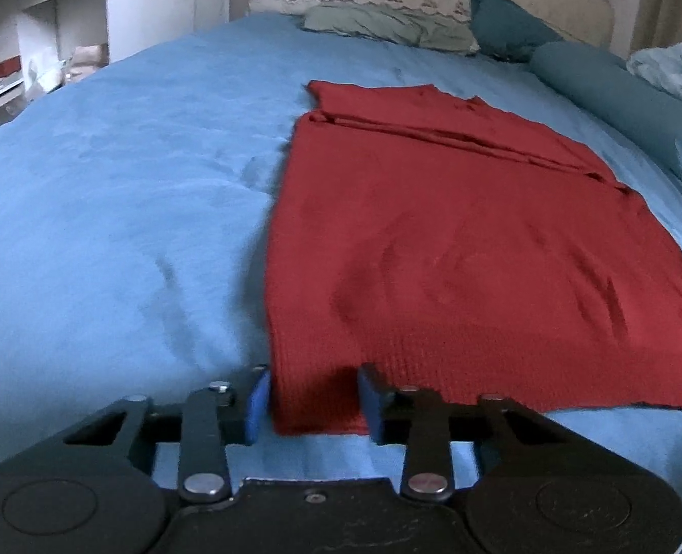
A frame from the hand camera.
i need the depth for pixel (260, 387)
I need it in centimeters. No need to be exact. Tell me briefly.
The depth of pixel (260, 387) is 12 centimeters.
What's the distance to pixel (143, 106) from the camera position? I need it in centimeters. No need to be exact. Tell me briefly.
Looking through the camera, pixel (143, 106) is about 39 centimeters away.
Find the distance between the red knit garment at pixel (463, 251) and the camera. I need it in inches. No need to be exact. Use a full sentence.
Relative to the camera, the red knit garment at pixel (463, 251) sits at a depth of 10 inches.
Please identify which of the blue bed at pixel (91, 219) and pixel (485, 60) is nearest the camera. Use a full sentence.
The blue bed at pixel (91, 219) and pixel (485, 60) differ in depth, and the closer of them is the blue bed at pixel (91, 219).
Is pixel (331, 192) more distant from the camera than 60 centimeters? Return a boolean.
false
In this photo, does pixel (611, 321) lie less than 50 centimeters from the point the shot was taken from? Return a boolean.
true
